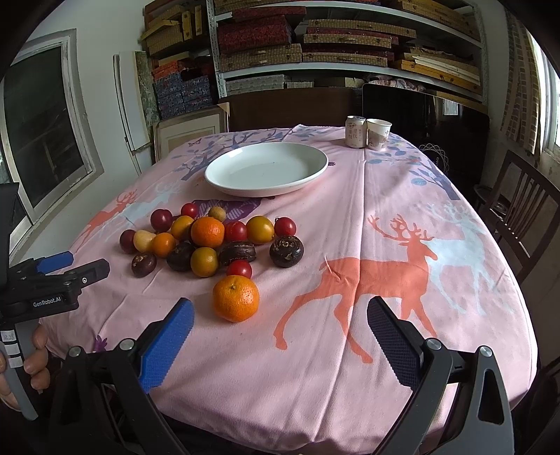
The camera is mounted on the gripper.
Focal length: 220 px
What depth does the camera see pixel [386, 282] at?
About 21.6 cm
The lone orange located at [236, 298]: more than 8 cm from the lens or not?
Yes
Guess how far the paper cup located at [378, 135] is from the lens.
About 49.7 cm
